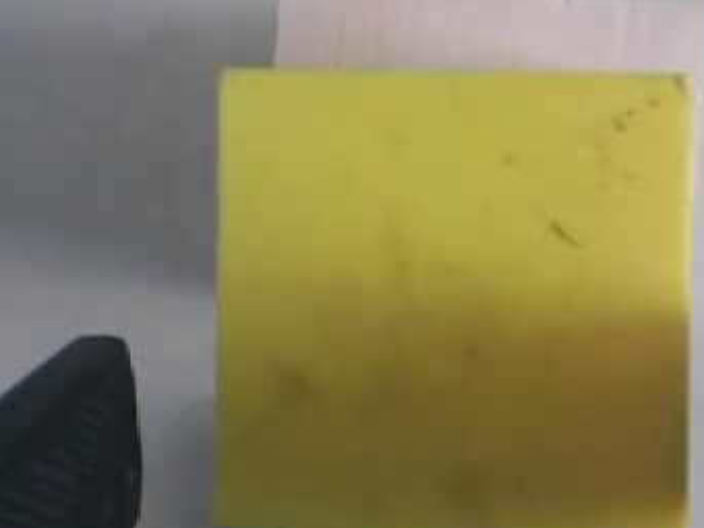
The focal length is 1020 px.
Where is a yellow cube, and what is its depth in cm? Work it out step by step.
Position in the image: (454, 284)
Edge pixels: (220, 310), (688, 317)
Apparent span = sqrt((688 - 220)^2 + (317 - 310)^2) = 468 px
Real span ≈ 5.7 cm
Distance from the camera = focal length * real span / apparent span = 1020 * 5.7 / 468 = 12.4 cm
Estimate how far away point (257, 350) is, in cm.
11.0
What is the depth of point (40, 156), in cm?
27.7
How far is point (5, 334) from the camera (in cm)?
27.9
